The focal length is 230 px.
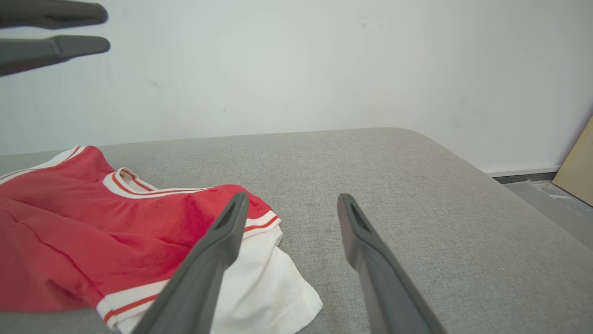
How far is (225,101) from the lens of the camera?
2.051 ft

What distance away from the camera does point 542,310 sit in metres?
0.16

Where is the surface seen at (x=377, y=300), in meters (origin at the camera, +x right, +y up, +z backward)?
(0.024, -0.038, -0.065)

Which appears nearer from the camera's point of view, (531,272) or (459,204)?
(531,272)

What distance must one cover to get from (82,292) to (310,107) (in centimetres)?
60.2

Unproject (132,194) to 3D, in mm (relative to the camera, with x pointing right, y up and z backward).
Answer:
(-162, -29, -229)

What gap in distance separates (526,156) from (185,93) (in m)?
1.22

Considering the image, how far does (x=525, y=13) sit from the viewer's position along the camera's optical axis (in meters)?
0.59

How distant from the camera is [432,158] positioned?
36.8 centimetres

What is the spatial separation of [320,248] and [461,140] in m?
0.81

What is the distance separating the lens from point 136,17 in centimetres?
50.7

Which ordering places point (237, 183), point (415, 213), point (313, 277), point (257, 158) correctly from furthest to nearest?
point (257, 158) > point (237, 183) > point (415, 213) > point (313, 277)

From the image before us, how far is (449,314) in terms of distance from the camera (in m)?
0.17

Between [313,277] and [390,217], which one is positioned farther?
[390,217]

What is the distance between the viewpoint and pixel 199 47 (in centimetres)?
55.2

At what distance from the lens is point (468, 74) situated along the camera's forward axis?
2.170 feet

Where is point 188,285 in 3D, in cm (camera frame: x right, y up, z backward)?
(-3.0, -3.4, -6.4)

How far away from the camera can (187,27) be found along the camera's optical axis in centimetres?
52.9

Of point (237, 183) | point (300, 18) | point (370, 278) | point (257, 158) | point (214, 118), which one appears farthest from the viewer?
point (214, 118)

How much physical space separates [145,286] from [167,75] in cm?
56.4

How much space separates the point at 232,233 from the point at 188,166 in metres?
0.28

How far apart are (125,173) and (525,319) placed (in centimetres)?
40.4

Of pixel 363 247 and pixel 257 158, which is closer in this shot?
pixel 363 247
